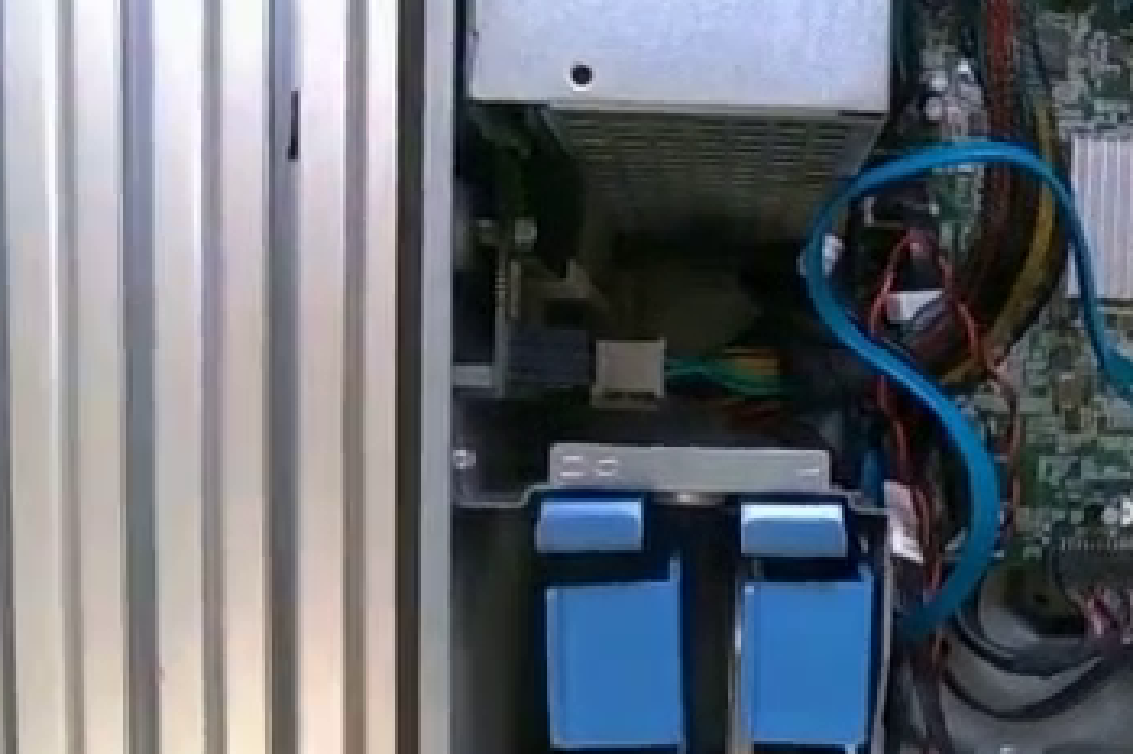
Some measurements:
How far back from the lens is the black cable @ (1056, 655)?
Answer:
Around 33.8 centimeters
